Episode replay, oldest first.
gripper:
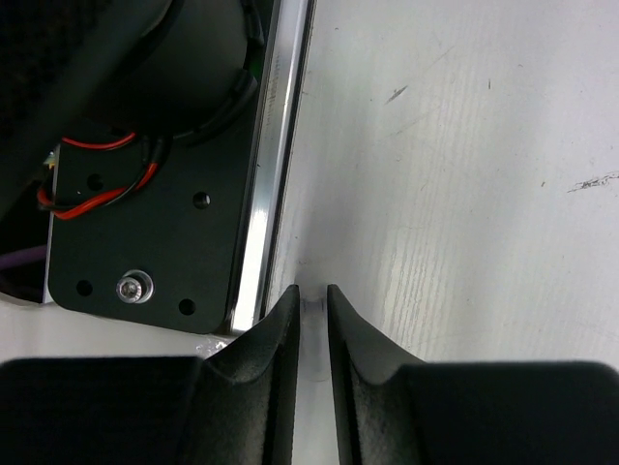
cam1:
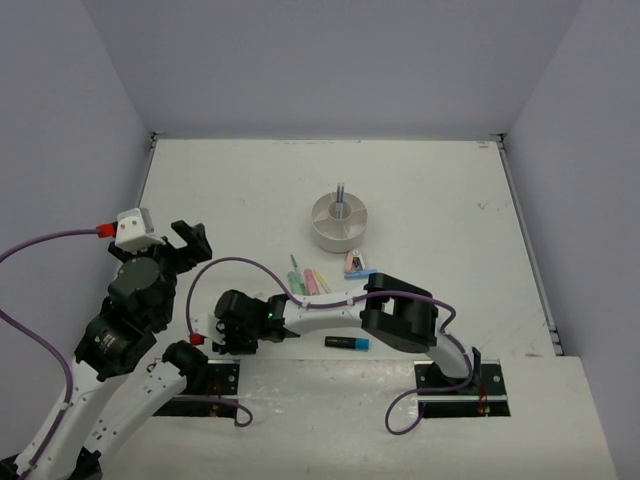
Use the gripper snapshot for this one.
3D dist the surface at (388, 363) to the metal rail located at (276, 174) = 9.0 centimeters.
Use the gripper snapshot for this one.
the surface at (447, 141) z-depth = 14.3 centimeters.
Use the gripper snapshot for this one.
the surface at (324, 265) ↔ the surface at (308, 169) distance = 3.8 centimeters.
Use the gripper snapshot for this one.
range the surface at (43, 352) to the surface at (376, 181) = 15.2 centimeters.
